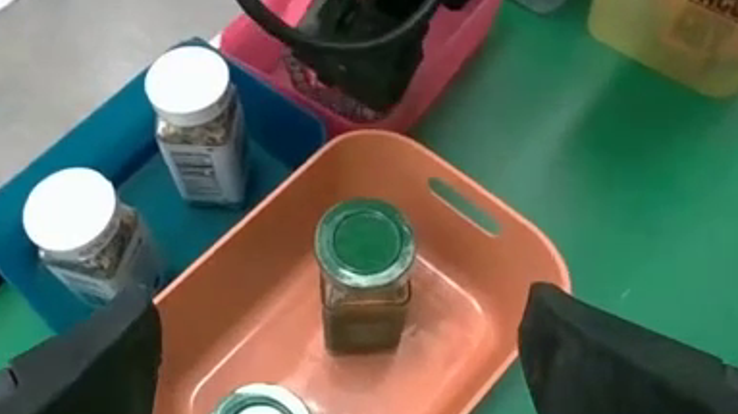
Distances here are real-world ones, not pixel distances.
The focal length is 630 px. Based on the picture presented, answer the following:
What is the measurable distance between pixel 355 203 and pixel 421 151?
0.070 meters

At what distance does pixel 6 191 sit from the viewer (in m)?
0.337

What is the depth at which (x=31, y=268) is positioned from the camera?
0.363 m

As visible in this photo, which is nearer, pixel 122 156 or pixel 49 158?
pixel 49 158

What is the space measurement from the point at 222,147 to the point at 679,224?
288mm

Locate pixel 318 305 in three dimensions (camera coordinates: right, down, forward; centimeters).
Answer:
(-3.2, 6.0, 37.9)

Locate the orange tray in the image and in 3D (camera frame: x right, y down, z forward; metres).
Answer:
(507, 272), at (0.073, 0.036, 0.352)

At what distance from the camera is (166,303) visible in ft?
0.978

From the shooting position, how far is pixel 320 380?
0.358m

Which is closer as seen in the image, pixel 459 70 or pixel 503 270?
pixel 503 270

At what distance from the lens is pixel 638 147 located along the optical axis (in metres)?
0.448

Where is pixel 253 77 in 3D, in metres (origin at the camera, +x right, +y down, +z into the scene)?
(-0.073, -0.081, 0.384)

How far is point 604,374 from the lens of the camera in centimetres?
8.6

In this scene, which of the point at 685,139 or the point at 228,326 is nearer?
the point at 228,326

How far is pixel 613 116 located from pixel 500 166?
92 mm

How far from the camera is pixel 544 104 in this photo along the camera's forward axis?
1.524 feet

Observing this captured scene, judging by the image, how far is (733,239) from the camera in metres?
0.416

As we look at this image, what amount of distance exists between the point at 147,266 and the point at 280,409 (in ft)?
0.451
